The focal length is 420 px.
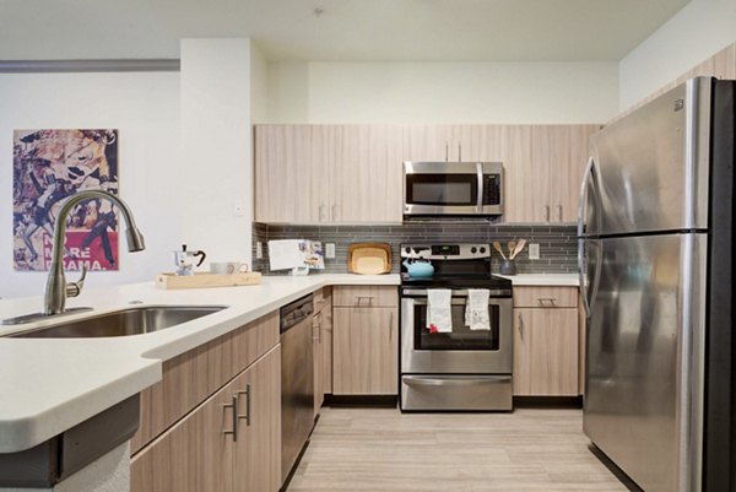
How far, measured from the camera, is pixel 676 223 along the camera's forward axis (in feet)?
5.11

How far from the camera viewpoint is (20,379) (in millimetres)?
557

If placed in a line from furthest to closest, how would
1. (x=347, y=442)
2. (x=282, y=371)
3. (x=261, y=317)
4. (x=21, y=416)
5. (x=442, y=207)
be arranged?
(x=442, y=207), (x=347, y=442), (x=282, y=371), (x=261, y=317), (x=21, y=416)

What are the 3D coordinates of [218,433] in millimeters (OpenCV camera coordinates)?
(-393, 495, 1096)

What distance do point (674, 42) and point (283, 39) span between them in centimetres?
259

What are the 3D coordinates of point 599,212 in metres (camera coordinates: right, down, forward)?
(1.16, -0.17, 2.09)

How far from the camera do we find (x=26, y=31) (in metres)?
2.90

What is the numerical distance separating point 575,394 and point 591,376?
73 cm

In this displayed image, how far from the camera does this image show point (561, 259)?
3326mm

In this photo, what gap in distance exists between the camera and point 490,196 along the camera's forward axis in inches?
117

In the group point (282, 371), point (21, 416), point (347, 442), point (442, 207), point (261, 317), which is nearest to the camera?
point (21, 416)

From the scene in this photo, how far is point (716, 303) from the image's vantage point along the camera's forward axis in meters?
1.51

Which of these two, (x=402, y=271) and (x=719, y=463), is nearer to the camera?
(x=719, y=463)

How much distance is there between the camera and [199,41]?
9.73 ft

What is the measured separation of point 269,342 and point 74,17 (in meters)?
2.70

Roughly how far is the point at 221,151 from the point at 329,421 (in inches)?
78.8

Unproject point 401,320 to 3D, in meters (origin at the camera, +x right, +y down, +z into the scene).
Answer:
(0.23, 0.50, 2.77)

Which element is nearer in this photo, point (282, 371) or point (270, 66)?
point (282, 371)

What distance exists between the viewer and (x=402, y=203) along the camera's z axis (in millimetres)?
3045

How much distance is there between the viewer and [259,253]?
3.15 metres

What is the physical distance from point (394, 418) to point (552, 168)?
6.79 ft

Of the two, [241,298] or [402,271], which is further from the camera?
[402,271]

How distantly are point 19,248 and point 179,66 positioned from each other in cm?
196
